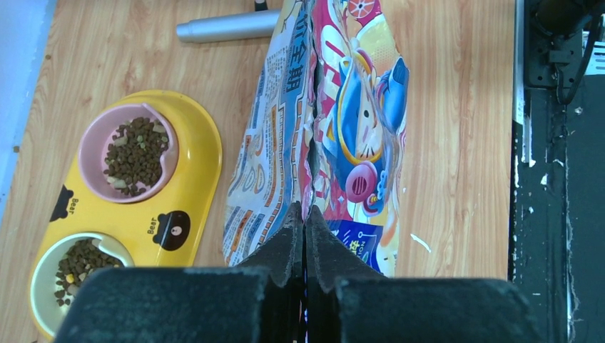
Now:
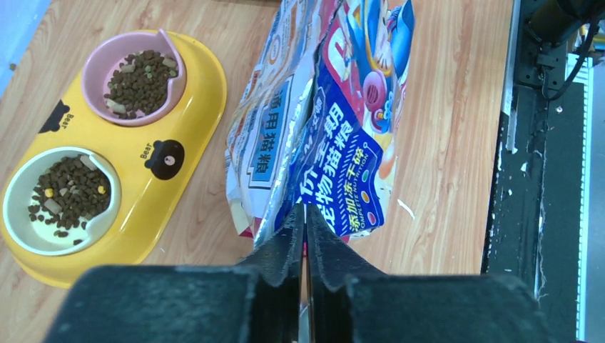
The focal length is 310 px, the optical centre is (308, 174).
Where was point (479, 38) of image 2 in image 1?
[480, 41]
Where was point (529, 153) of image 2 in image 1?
[548, 164]
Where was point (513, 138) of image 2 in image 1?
[529, 149]
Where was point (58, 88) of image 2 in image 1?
[61, 167]
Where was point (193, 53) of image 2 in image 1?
[181, 114]
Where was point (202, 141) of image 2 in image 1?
[206, 201]
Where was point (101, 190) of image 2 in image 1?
hidden
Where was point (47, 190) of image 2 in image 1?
[68, 276]
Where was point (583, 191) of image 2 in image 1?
out of view
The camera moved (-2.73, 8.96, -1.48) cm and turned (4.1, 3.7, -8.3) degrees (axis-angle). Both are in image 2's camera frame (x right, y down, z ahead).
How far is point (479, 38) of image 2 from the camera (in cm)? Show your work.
Same point in image 1: (480, 41)
Lens distortion: small
With the camera's turn undone = (480, 41) rotated by (-4.1, -3.7, 8.3) degrees = (466, 93)
Shift in y = 93 − 38 = 55 px
Pixels from centre = 93 − 174 = -81 px
Depth = (focal length × move down − pixels from centre × move ahead) / shift = (310 × 8.96 − (-81) × (-1.48)) / 55 = (2777.6 − 119.88) / 55 = 2657.72 / 55 = 48.3 cm
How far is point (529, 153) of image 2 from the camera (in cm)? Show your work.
Same point in image 1: (548, 164)
Lens distortion: small
With the camera's turn undone = (548, 164) rotated by (-4.1, -3.7, 8.3) degrees = (516, 218)
Shift in y = 218 − 153 = 65 px
Pixels from centre = 218 − 174 = 44 px
Depth = (focal length × move down − pixels from centre × move ahead) / shift = (310 × 8.96 − 44 × (-1.48)) / 65 = (2777.6 − (-65.12)) / 65 = 2842.72 / 65 = 43.7 cm
